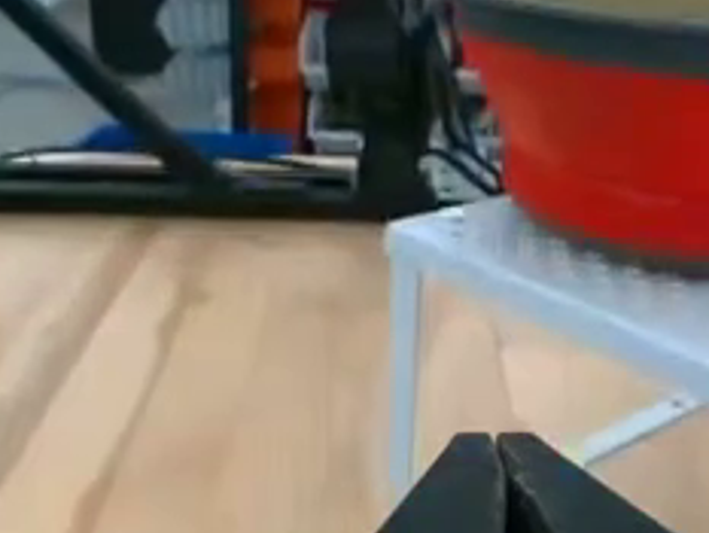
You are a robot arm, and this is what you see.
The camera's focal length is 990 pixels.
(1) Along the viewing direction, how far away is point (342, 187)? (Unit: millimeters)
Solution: 794 mm, roughly.
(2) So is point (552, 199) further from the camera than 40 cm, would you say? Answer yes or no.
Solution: No
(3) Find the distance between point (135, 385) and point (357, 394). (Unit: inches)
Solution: About 4.6 in, straight-line.
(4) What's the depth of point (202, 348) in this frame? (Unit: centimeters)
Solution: Depth: 56.6 cm.
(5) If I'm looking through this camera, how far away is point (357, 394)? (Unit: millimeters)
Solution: The depth is 518 mm.
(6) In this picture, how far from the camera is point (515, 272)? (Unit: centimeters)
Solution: 30.9 cm, roughly.
